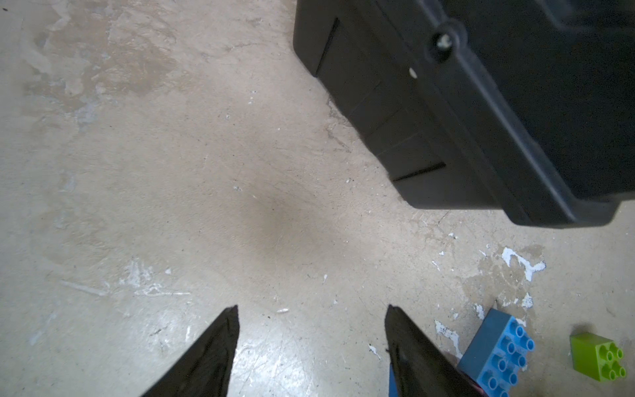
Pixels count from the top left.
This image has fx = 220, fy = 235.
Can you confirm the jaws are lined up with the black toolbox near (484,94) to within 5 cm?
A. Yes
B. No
B
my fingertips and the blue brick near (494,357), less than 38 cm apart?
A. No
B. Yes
B
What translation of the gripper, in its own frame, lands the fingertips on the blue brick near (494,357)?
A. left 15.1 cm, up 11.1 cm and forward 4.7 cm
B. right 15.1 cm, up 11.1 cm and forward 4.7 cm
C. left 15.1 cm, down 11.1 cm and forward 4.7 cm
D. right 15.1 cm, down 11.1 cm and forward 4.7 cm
D
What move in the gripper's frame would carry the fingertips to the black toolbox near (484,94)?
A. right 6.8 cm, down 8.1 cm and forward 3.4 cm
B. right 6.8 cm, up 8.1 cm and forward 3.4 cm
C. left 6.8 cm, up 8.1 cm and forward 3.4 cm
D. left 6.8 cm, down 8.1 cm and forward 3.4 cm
B
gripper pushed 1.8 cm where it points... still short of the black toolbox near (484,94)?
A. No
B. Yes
B
